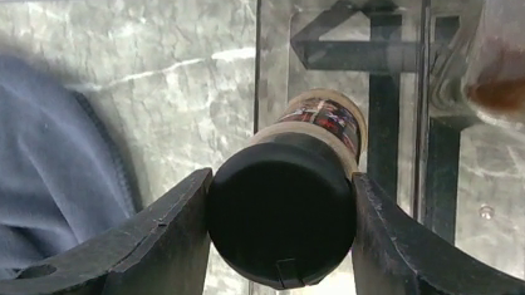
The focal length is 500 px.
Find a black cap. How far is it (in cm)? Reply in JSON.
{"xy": [281, 207], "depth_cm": 12.6}
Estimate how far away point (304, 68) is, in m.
0.292
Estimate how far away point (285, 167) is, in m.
0.125
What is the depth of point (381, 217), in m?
0.104
